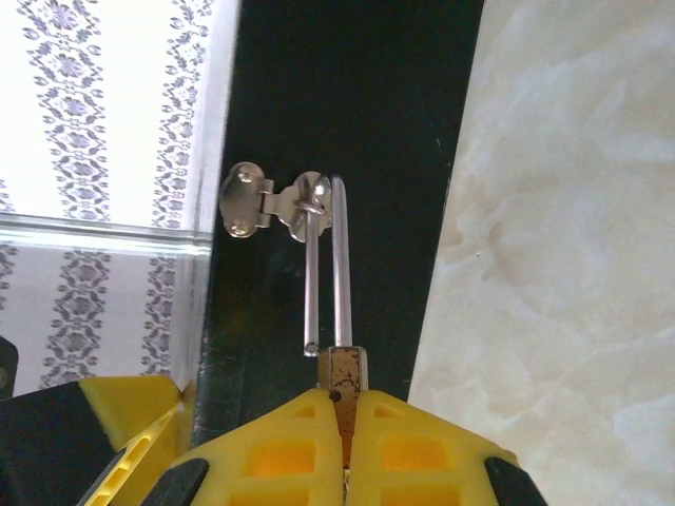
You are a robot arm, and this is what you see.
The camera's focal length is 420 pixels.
> Say the depth of the point at (97,472). Use metres. Return JSON.
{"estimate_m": 0.150}
> The point at (172,161) is it farther from camera than the padlock near (344,369)? Return JSON.
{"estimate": true}
> What depth would a depth sensor at the camera report for the point at (559,41) (metres)? Return JSON.
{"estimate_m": 0.120}
> What's the z-distance of the point at (641,353) from the camera (metres)? Return JSON.
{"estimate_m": 0.093}
> What's the camera depth reading for the point at (537,263) (metres)? Return JSON.
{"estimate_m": 0.121}
> Let me know the depth of the point at (304,215). Use metres. Return JSON.
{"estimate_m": 0.126}
> Give me the depth of the point at (495,361). Use metres. Return JSON.
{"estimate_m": 0.132}
